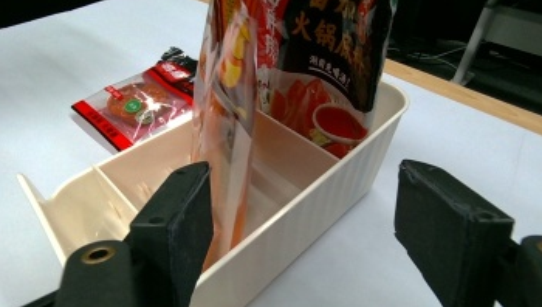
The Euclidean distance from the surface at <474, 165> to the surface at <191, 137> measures 269 mm.
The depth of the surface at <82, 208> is 242 mm.
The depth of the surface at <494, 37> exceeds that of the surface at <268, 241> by 1305 mm.
